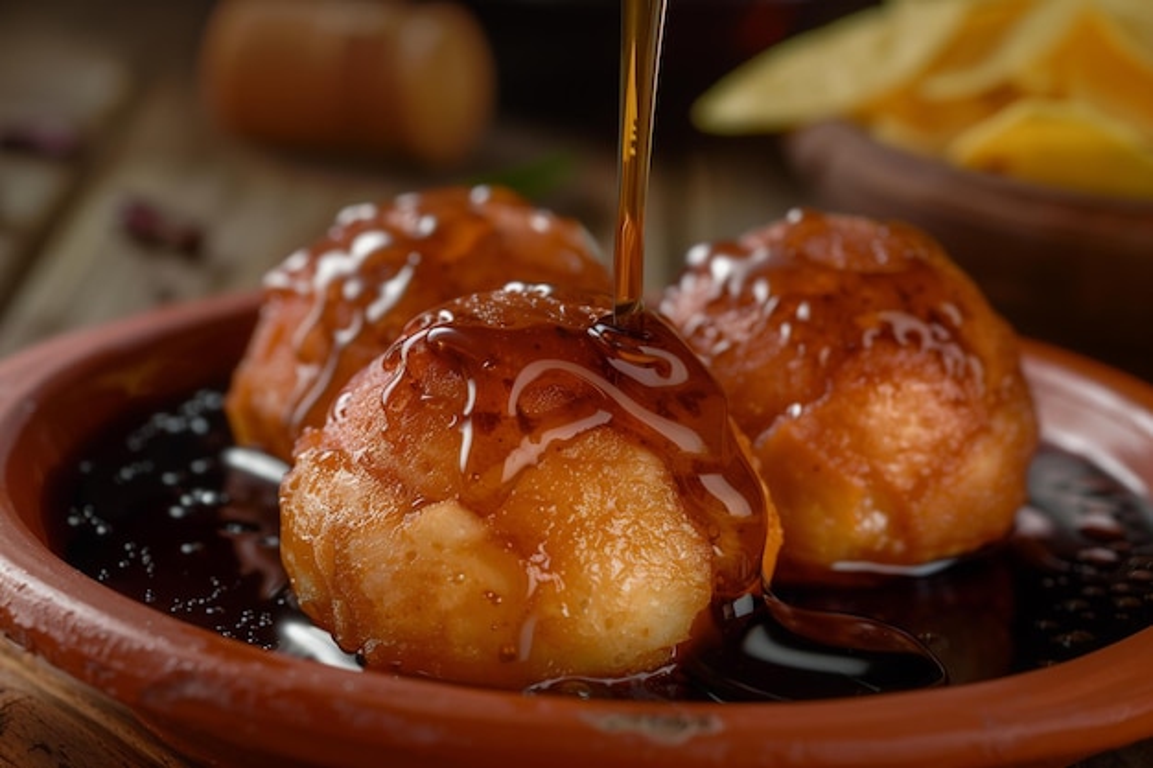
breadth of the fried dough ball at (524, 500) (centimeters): 4.7
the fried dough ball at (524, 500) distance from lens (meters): 0.245
